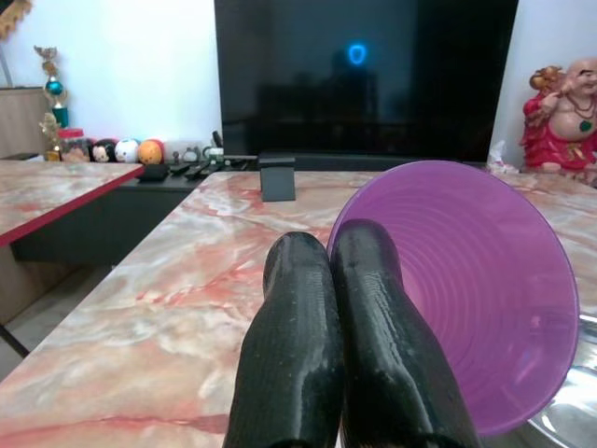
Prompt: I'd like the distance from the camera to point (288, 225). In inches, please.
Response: 24.2 in

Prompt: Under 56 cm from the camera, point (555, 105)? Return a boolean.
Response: False

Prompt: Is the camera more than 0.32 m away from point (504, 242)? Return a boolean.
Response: False

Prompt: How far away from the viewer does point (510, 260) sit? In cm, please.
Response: 13.0 cm

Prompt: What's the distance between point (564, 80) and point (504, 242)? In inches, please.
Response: 61.1 in

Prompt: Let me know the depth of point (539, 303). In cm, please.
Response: 11.9 cm

